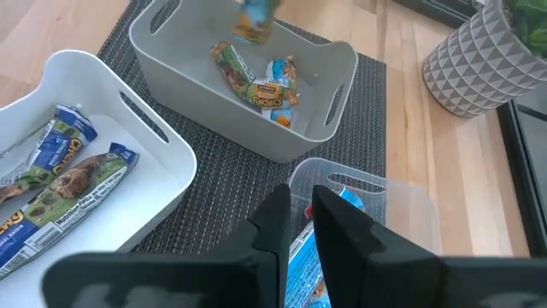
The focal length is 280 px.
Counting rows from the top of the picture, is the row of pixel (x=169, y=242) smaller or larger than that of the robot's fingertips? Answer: larger
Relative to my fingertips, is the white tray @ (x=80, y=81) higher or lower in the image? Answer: higher
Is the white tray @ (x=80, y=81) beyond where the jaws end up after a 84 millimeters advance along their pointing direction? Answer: yes
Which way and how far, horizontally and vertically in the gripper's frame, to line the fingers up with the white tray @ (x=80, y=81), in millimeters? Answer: left: 169, then up: 32
